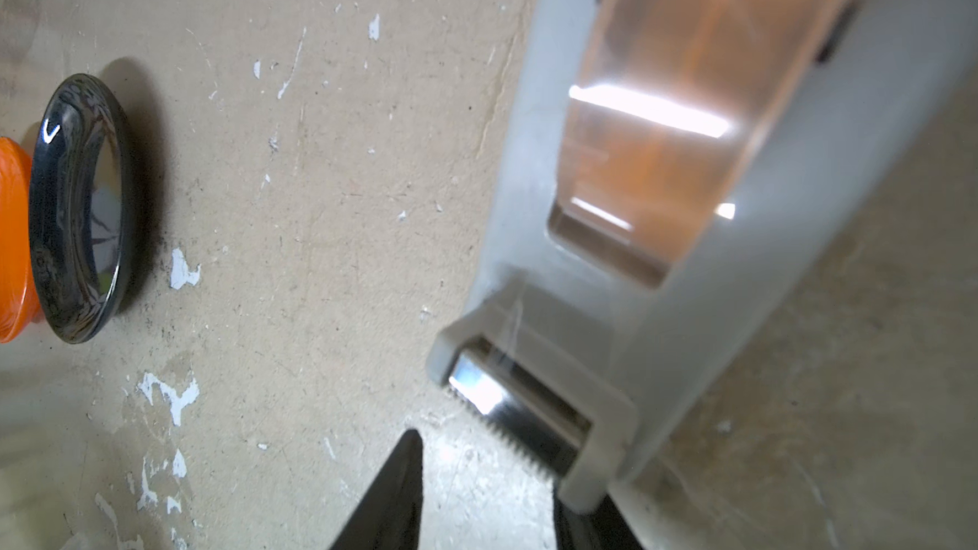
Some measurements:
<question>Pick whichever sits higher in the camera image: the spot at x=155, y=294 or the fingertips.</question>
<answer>the spot at x=155, y=294</answer>
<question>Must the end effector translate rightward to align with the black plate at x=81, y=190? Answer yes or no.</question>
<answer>no</answer>
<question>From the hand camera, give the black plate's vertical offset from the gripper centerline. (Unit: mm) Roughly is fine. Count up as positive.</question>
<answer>9</answer>
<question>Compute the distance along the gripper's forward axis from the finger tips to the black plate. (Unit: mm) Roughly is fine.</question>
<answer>161</answer>
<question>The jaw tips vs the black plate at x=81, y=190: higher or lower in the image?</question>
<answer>lower</answer>
